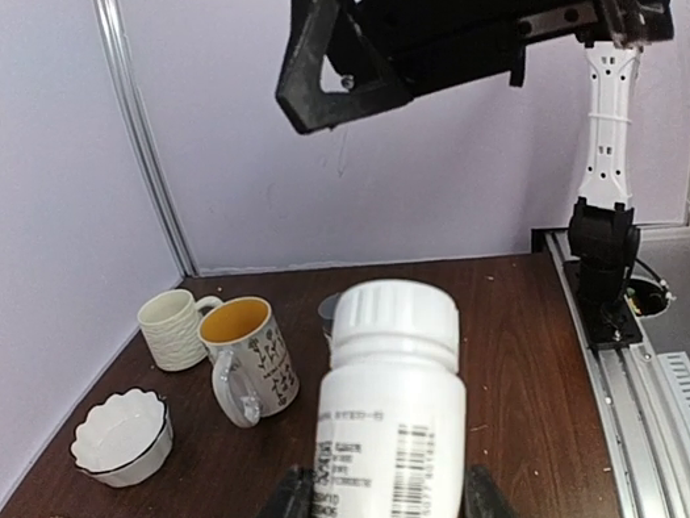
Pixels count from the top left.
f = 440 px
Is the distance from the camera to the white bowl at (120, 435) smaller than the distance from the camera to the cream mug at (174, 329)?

Yes

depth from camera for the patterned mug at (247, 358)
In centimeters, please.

Somewhere near 44.8 centimeters.

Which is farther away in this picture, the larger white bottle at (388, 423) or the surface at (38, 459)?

the surface at (38, 459)

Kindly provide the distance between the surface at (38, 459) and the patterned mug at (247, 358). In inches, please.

That's roughly 15.0 inches.

